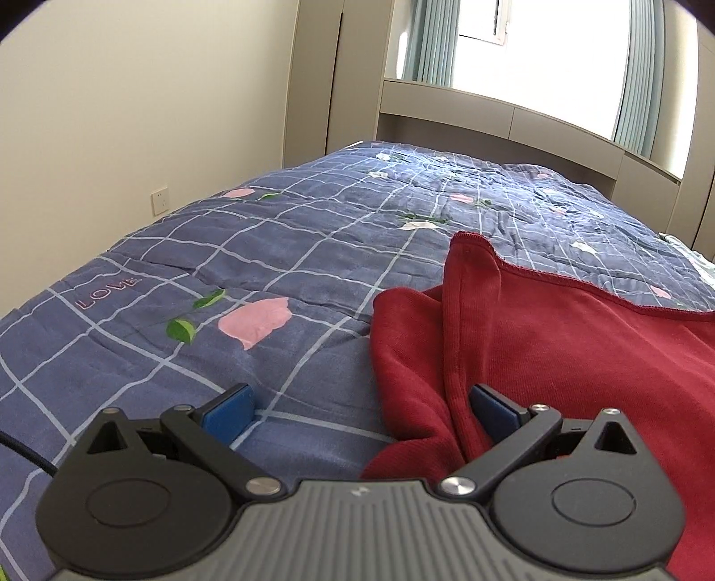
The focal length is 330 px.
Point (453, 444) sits 11.3 cm from the camera.
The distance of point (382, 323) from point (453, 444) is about 8.1 cm.
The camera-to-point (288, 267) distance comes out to 25.3 cm.
